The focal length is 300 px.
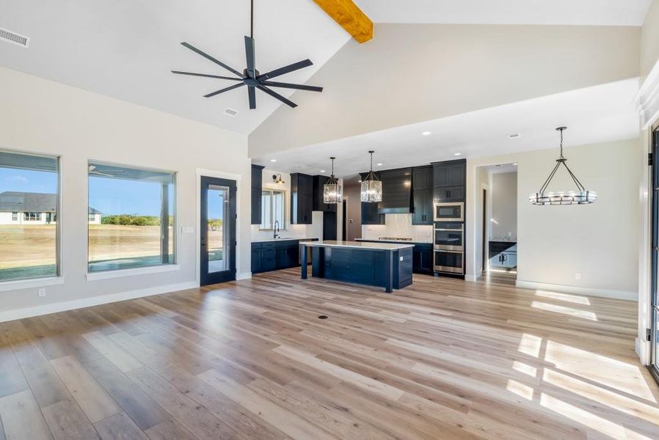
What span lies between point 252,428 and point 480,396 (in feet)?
5.57

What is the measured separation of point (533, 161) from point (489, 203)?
2.63 metres

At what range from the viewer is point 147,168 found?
532cm

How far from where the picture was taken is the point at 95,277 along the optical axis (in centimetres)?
467

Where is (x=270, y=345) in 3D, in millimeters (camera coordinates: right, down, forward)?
(-636, 1354, 3178)

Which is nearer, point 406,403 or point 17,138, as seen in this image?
point 406,403

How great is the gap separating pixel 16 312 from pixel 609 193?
31.2ft

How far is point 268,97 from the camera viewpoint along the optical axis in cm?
578

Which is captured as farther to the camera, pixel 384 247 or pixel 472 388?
pixel 384 247

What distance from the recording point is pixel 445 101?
4066 mm

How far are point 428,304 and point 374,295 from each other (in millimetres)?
978

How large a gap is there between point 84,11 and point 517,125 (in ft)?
19.7

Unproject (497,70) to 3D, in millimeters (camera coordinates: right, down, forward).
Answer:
(2084, -1866, 3672)

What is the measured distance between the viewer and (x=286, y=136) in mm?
6027

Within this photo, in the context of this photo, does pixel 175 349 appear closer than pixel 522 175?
Yes

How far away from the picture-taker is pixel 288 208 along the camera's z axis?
29.8ft

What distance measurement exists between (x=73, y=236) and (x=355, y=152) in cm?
502

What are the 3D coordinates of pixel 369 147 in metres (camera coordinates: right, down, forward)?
(0.79, -1.43, 5.83)

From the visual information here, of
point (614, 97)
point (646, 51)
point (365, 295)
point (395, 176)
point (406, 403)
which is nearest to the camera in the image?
point (406, 403)

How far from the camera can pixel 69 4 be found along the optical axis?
350cm

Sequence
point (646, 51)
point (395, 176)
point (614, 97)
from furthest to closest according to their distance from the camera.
point (395, 176), point (614, 97), point (646, 51)

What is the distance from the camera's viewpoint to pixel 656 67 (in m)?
2.28

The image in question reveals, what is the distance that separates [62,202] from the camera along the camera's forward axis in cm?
436
